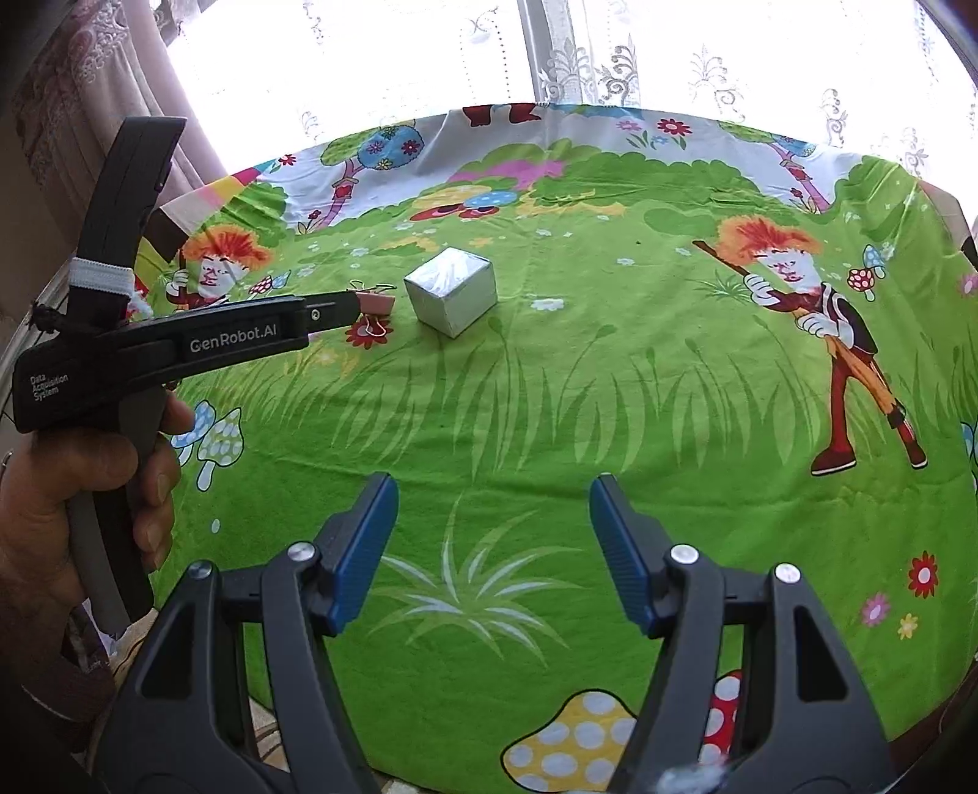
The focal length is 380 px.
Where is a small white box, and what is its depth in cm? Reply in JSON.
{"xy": [453, 287], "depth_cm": 21.6}
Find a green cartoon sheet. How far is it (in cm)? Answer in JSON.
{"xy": [731, 318], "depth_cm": 21.0}
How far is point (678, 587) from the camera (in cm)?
6.5
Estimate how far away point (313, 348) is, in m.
0.259
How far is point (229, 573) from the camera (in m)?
0.065
